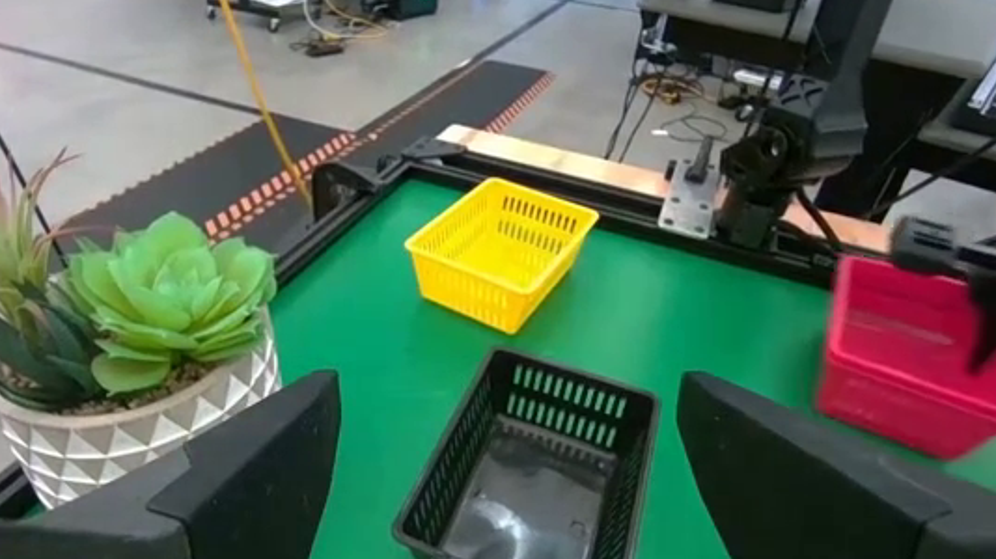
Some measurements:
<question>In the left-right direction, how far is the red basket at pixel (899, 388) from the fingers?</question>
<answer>That's 282 mm right.</answer>
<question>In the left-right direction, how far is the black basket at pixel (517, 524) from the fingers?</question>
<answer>That's 28 mm right.</answer>
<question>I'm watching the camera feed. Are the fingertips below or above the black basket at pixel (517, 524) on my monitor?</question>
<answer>In the frame, the fingertips are above the black basket at pixel (517, 524).</answer>
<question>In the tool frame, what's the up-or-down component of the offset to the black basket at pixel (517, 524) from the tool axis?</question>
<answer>Around 189 mm down, I think.</answer>
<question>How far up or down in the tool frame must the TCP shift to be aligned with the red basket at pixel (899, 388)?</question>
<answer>It's 131 mm down in the gripper's frame.</answer>
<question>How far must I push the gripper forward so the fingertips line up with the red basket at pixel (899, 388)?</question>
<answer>Around 252 mm forward.</answer>
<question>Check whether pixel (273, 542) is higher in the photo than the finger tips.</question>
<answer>No.</answer>
